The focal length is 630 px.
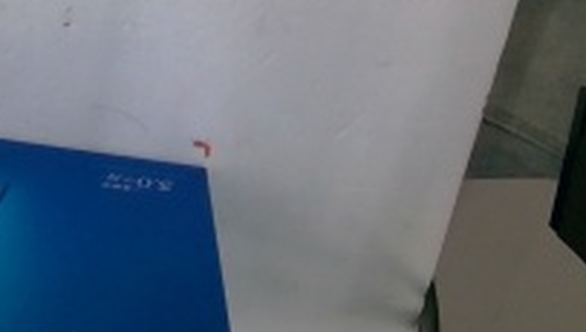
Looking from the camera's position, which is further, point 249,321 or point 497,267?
point 497,267

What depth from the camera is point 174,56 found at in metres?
0.303

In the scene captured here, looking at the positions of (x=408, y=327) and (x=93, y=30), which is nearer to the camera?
(x=93, y=30)

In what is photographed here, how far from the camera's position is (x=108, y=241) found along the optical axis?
0.800ft

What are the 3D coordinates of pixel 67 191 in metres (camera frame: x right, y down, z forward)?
(-0.100, 0.012, 0.270)

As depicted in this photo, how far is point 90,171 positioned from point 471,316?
1.119 m

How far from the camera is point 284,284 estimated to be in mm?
372

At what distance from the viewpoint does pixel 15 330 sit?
7.35 inches

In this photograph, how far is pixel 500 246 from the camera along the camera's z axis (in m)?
1.233

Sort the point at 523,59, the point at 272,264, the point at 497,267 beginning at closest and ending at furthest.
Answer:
the point at 272,264
the point at 523,59
the point at 497,267

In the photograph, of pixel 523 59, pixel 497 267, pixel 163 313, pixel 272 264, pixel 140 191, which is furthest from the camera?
pixel 497 267

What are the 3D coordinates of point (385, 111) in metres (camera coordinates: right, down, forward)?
(0.047, -0.030, 0.339)

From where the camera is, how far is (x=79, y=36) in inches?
11.37

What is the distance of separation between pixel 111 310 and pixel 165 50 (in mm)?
140

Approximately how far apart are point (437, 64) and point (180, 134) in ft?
0.452

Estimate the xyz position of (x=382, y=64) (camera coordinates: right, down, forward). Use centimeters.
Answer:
(4.5, -5.2, 32.8)

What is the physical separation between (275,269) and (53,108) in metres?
0.154

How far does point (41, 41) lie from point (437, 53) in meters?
0.200

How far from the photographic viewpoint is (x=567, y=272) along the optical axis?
129.0cm

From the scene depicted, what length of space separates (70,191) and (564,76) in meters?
0.337

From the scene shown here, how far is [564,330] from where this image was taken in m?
1.349

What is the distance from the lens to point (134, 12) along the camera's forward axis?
290 mm

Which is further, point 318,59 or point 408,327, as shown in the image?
point 408,327
